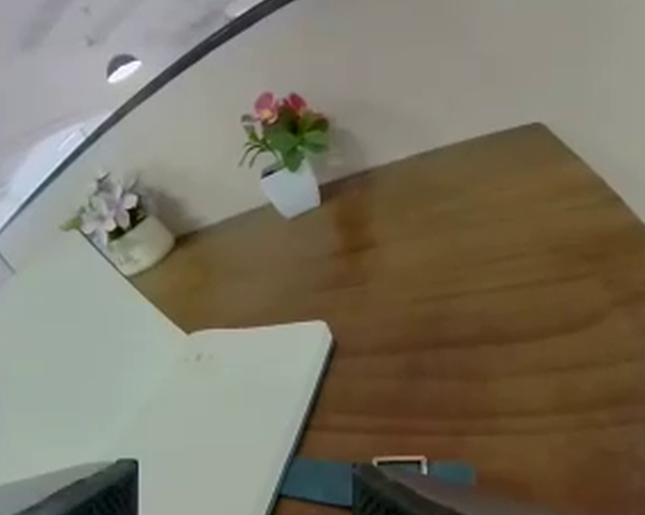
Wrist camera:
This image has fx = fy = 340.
### So how far away from us is the blue strap @ (323, 482) in this picture?
145 millimetres

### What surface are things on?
A brown wooden tabletop

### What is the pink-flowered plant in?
A small white pot

### Please give distance of the spot at (314, 159) from the spot at (362, 175).
77 millimetres

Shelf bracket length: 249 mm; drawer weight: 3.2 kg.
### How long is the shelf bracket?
249 mm

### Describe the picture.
An open blank notebook lies near a blue strap with a buckle, with two small potted flowers by a pale wall or partition behind them.

